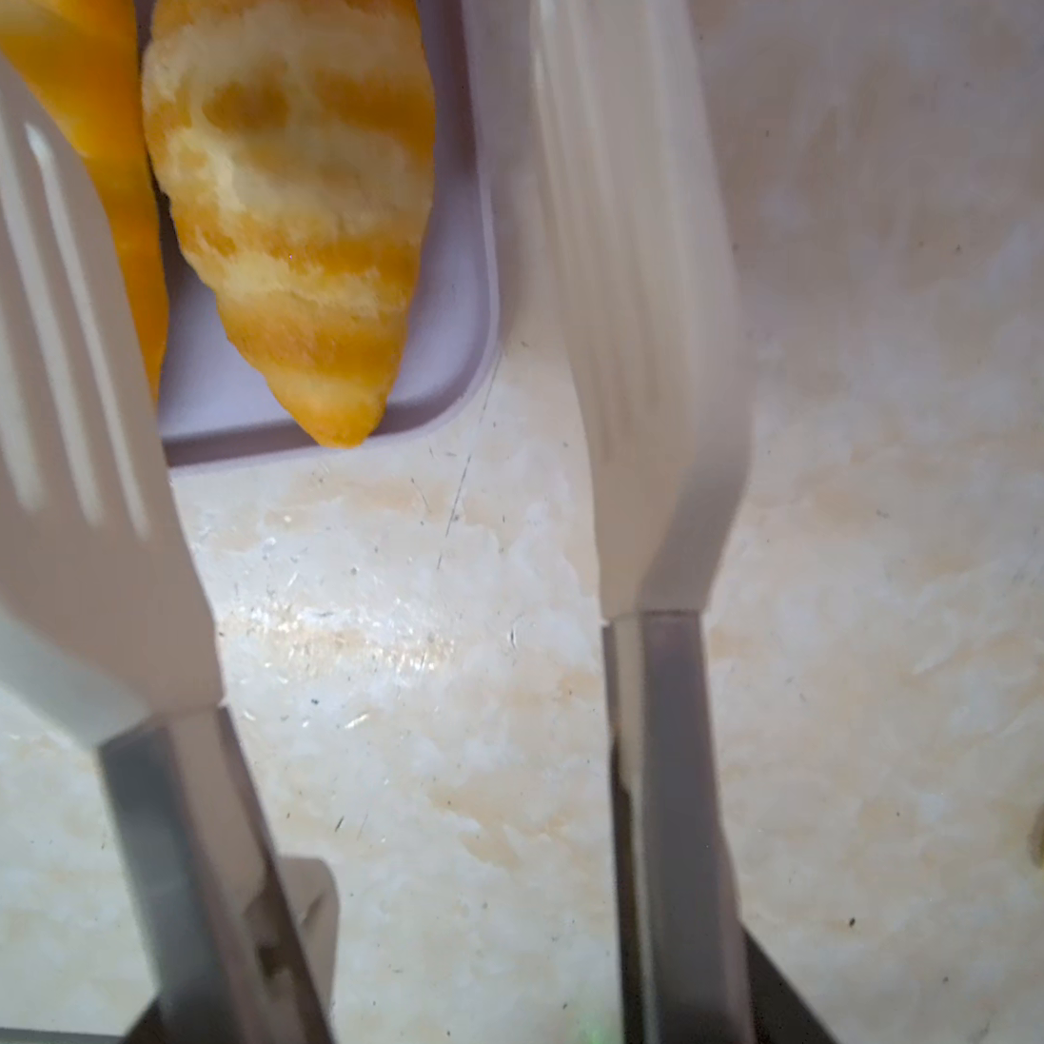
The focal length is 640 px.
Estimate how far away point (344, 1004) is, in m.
0.269
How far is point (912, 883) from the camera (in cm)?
27.0
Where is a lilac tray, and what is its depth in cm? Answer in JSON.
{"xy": [226, 424], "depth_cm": 19.4}
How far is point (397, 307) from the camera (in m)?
0.166
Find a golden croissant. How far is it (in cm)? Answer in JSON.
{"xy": [284, 72], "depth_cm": 13.0}
